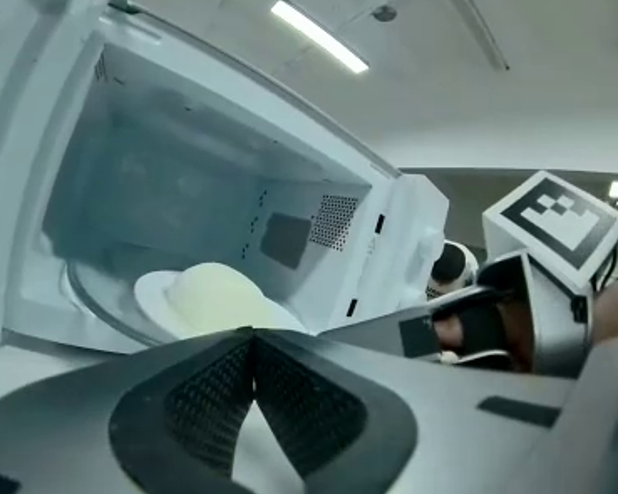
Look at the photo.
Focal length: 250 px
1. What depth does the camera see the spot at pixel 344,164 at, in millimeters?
It's roughly 240 millimeters from the lens.
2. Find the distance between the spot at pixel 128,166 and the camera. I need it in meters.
0.30 meters from the camera.
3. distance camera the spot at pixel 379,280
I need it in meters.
Roughly 0.30 meters.
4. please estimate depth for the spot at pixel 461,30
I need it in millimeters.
The depth is 2110 millimeters.
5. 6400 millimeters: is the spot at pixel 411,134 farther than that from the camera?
No.
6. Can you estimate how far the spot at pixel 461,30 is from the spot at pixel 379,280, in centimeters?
Just about 345 centimeters.
